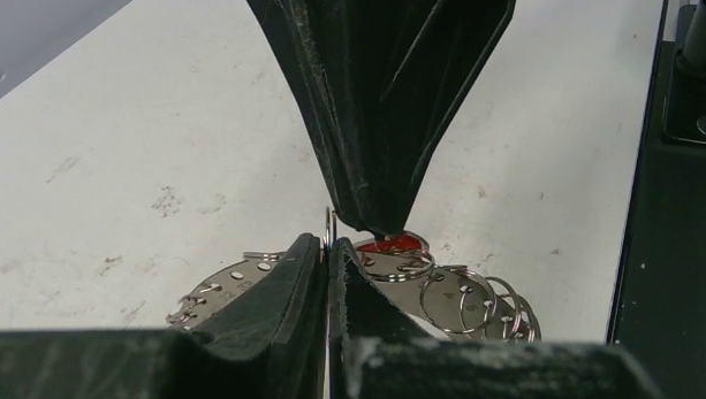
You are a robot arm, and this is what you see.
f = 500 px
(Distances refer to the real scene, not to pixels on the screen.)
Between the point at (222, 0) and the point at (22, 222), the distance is 0.402 m.
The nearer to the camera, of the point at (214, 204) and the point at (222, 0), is the point at (214, 204).
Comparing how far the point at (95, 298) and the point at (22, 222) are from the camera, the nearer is the point at (95, 298).
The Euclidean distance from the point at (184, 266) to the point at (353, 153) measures 0.285 m.
